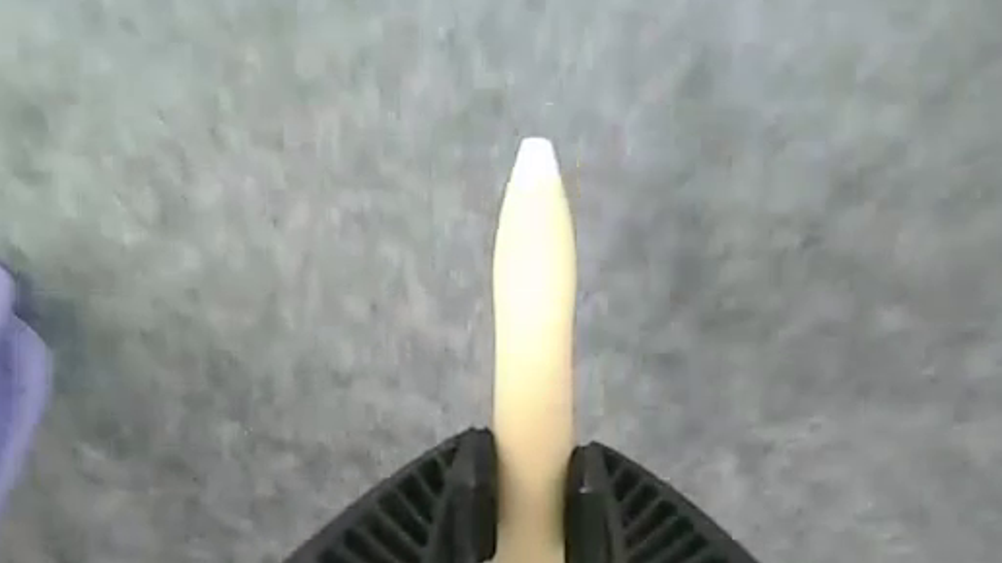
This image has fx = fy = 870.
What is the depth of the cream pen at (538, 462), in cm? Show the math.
Physical size ≈ 1.0 cm
Edge pixels: (498, 463), (568, 462)
Apparent size = sqrt((568 - 498)^2 + (463 - 462)^2) = 70 px
Depth = focal length * physical size / apparent size = 870 * 1.0 / 70 = 12.4 cm
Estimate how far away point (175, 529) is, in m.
0.18
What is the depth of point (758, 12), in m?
0.18
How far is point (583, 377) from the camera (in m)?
0.18
